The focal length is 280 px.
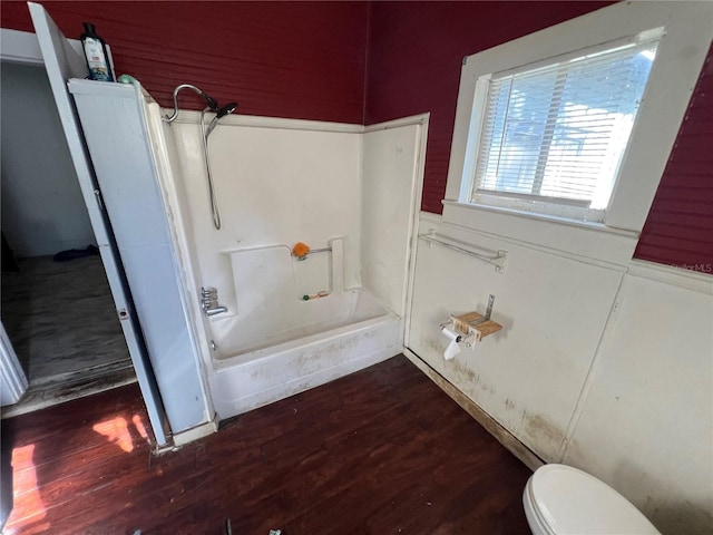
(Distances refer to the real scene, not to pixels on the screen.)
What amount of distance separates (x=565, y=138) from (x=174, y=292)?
1778 millimetres

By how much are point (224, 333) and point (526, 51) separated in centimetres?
240

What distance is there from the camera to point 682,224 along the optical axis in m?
0.89

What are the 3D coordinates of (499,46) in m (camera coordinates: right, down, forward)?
(0.65, -1.00, 1.29)

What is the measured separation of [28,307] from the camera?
2.61 m

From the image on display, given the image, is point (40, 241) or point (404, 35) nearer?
point (404, 35)

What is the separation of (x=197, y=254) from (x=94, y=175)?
3.17 feet

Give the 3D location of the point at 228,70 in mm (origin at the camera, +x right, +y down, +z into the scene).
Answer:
(-785, -1209, 1749)

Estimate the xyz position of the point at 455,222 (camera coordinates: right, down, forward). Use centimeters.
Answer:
(56, -26, 162)

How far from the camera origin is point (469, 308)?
163 centimetres

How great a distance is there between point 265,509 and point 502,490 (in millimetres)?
1089

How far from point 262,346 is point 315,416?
670mm

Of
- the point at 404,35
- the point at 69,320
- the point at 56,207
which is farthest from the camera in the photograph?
the point at 56,207

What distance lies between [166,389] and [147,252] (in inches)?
27.2

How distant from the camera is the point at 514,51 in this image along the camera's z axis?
1236 mm

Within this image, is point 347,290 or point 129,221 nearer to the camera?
point 129,221

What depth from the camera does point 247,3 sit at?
1685 mm

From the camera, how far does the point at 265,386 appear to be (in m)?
1.71

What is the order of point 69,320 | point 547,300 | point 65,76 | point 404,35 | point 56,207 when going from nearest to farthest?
point 65,76, point 547,300, point 404,35, point 69,320, point 56,207

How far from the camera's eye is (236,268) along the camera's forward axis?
6.87 ft

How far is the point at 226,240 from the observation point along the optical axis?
2.04 metres

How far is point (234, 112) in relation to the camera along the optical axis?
183 centimetres
